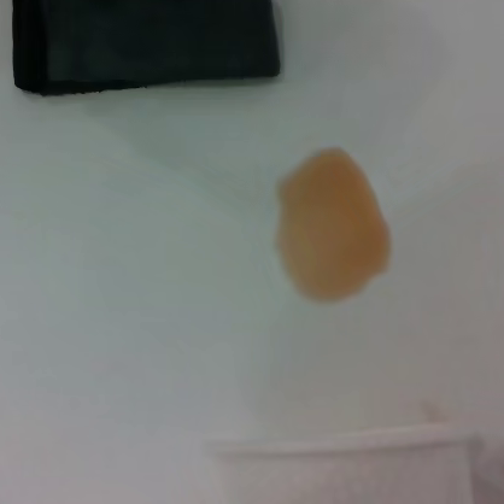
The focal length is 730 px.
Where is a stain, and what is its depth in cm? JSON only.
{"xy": [332, 224], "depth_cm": 25.2}
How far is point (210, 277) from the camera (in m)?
0.249
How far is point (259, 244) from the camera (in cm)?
25.2
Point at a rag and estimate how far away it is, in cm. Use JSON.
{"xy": [141, 11], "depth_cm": 28.5}
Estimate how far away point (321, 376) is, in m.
0.232
